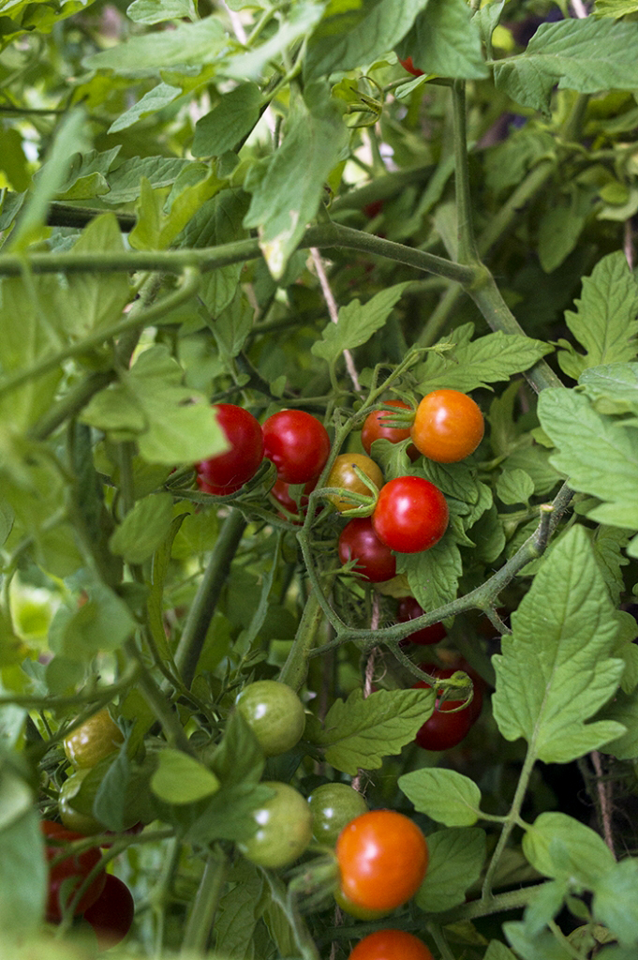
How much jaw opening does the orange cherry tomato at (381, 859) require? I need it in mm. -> Maybe 28 mm.
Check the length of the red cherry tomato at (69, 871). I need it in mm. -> It comes to about 29 mm.
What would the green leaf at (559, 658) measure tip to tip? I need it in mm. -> Probably 76 mm.
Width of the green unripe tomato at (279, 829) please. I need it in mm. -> 25 mm, roughly.
